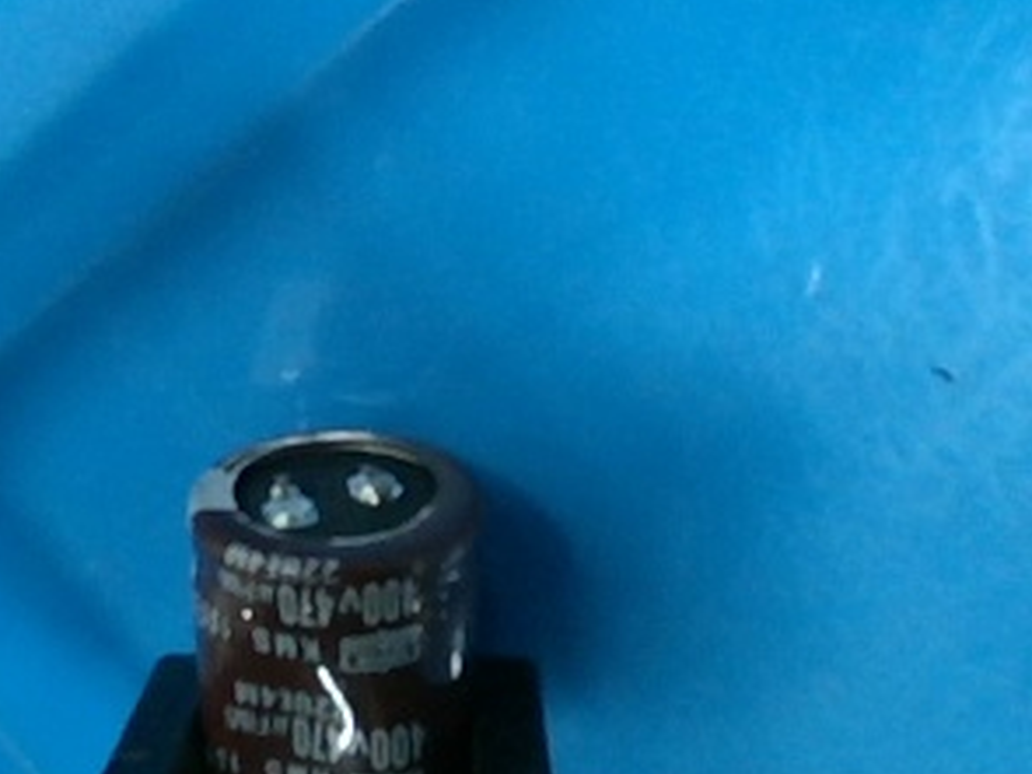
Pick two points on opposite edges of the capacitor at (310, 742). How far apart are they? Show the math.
True size: about 2.7 cm
Endpoints: (204, 742), (470, 742)
Size in pixels = 470 - 204 = 266 px
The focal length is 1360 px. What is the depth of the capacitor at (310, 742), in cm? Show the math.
Distance = focal length * true size / size in pixels = 1360 * 2.7 / 266 = 13.8 cm
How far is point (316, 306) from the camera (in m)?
0.150
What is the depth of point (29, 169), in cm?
12.6
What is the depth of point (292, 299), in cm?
15.1
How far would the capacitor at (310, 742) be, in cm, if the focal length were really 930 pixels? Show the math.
Distance = focal length * true size / size in pixels = 930 * 2.7 / 266 = 9.4 cm
